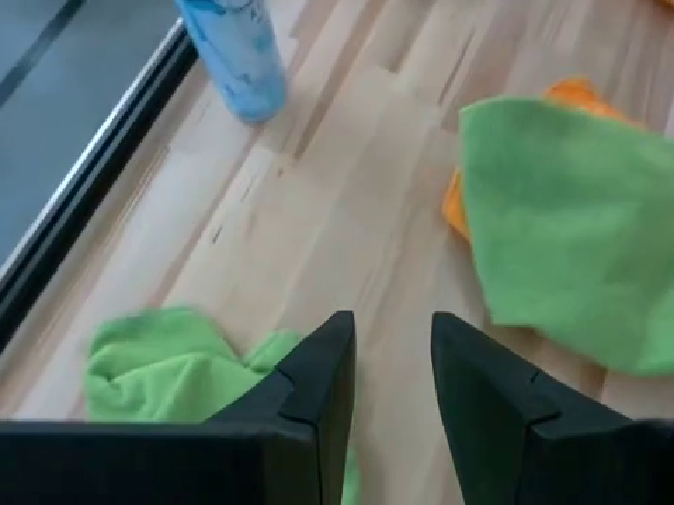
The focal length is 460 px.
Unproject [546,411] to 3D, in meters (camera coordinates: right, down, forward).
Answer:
(0.029, 0.022, 0.060)

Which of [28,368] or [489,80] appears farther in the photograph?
[489,80]

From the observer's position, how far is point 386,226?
1.154 feet

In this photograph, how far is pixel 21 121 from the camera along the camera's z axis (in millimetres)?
1578

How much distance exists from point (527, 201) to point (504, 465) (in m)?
0.255

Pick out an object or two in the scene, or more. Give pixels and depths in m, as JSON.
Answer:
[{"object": "green towel", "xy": [586, 239], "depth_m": 0.276}]

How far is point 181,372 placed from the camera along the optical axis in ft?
0.971

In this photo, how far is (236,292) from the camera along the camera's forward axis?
34.6 centimetres

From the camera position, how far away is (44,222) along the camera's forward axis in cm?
36.7

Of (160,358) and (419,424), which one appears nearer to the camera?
(419,424)

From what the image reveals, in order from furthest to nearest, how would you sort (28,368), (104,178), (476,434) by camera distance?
(104,178)
(28,368)
(476,434)

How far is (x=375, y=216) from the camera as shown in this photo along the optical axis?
356 millimetres

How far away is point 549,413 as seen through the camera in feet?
0.195

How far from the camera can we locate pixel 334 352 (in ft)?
0.265

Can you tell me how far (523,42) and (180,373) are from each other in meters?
0.393

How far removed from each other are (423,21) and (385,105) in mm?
101

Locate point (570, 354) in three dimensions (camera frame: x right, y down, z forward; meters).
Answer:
(0.160, 0.069, 0.301)

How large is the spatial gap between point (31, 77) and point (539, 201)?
190.8 centimetres
